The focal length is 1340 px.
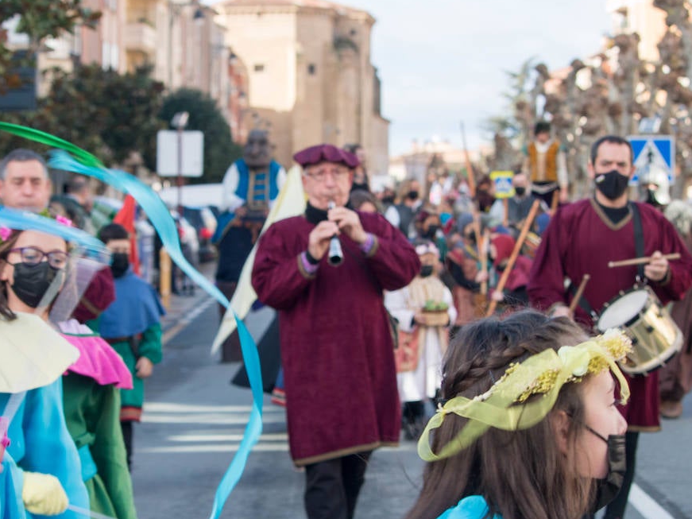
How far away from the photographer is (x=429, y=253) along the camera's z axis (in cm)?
1063

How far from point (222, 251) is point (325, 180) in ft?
24.1

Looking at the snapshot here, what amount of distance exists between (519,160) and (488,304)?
89.9ft

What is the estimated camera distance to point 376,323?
244 inches

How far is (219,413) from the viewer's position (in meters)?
11.7

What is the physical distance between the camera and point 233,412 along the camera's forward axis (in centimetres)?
1175

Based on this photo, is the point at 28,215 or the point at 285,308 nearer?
the point at 28,215

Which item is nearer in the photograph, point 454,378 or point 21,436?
point 454,378

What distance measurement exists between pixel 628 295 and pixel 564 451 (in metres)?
3.94

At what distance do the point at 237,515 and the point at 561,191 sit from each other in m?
7.79

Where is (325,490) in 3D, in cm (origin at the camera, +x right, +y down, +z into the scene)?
(-9, 105, 606)

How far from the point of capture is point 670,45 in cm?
3722

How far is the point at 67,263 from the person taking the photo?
4.57m

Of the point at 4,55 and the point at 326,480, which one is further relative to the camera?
the point at 4,55

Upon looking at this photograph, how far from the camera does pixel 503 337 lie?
8.76ft

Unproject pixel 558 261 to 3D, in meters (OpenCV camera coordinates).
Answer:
(1.05, 0.01, 6.67)

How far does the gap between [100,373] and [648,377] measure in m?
2.89

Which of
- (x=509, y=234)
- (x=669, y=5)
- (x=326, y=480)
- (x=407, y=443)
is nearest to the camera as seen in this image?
(x=326, y=480)

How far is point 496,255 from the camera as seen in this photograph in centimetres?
1218

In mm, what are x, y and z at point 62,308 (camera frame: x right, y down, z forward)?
(-1021, 177, 4801)

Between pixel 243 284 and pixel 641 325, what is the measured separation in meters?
2.27

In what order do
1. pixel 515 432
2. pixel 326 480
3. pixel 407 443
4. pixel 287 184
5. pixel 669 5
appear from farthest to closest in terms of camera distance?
pixel 669 5, pixel 407 443, pixel 287 184, pixel 326 480, pixel 515 432

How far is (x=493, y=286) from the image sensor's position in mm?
12388
